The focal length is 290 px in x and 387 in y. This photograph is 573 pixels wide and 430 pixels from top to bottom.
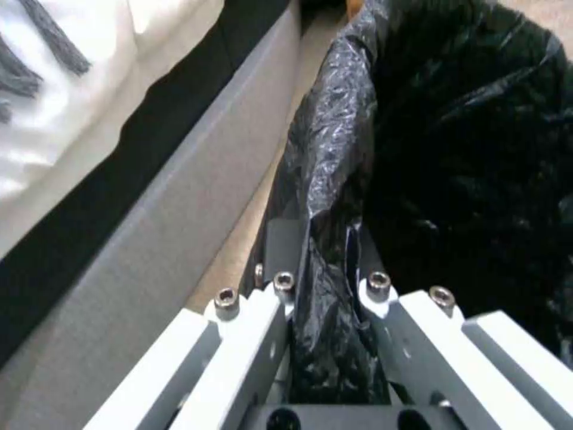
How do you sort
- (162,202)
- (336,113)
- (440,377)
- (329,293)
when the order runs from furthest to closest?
(162,202)
(336,113)
(329,293)
(440,377)

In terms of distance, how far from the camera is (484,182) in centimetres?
18.4

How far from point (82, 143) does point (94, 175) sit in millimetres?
55

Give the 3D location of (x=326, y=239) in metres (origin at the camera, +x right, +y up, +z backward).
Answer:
(0.013, -0.006, -0.094)

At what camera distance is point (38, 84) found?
25.1 cm

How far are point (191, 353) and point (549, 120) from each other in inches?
7.71

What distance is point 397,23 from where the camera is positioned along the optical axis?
0.458 ft

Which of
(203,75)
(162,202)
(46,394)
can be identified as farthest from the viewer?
(203,75)

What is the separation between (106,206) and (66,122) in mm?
119

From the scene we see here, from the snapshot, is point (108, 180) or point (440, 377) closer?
point (440, 377)

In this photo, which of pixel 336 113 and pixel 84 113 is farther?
pixel 84 113

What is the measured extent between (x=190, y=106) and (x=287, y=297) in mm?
483

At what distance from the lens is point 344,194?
0.101 meters

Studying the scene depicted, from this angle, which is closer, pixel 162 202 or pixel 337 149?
pixel 337 149

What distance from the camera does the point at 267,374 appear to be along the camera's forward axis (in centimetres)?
7.9

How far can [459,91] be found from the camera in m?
0.164

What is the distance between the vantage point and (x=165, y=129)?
46.5 centimetres

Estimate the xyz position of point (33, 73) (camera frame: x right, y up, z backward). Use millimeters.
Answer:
(-216, 90, -247)

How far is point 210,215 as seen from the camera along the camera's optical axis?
551 millimetres

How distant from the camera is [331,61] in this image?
12.4 centimetres

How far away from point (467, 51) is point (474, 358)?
13.7cm

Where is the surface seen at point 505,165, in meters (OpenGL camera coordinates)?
(0.133, 0.022, -0.175)

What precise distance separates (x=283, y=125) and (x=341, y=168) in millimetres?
717
